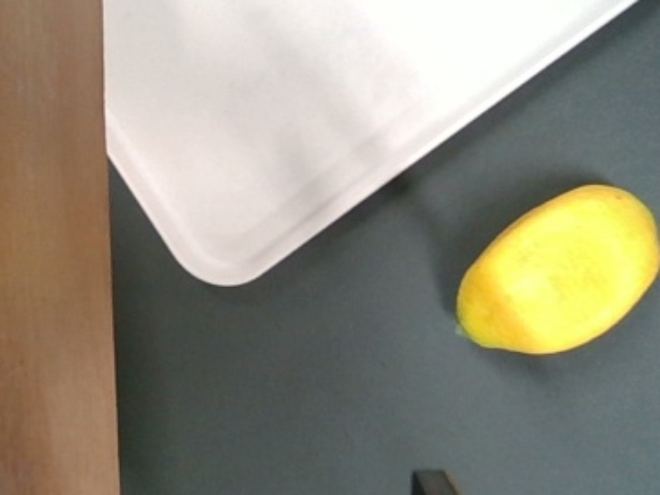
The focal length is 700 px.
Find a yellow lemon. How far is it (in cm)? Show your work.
Position in the image: (573, 262)
Edge pixels: (489, 347), (637, 199)
Apparent size = √((637 - 489)² + (347 - 199)²) = 209 px
Real size ≈ 8.0 cm
Distance from the camera = focal length · real size / apparent size = 700 · 8.0 / 209 = 26.8 cm
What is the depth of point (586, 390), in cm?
31.0
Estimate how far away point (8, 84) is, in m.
0.172
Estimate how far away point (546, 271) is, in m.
0.272
